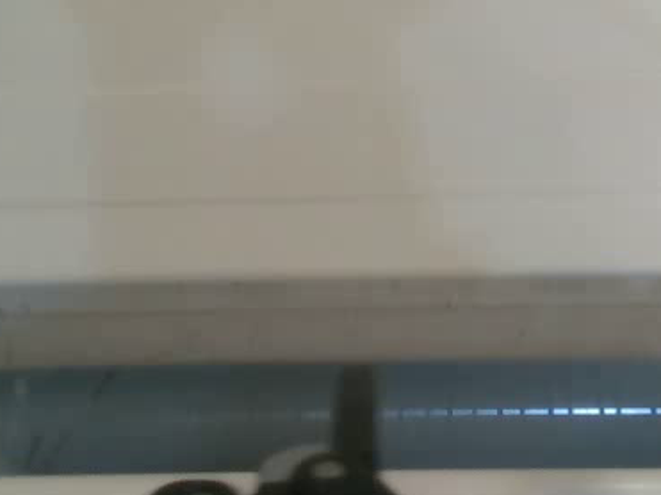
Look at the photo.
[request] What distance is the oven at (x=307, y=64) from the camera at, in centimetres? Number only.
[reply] 27.8
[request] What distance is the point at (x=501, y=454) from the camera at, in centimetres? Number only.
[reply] 53.1
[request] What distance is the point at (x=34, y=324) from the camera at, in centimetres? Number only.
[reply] 27.2
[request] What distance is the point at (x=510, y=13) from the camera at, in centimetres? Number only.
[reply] 28.1
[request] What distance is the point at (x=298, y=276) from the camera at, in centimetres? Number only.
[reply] 25.5
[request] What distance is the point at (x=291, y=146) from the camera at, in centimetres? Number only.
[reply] 26.8
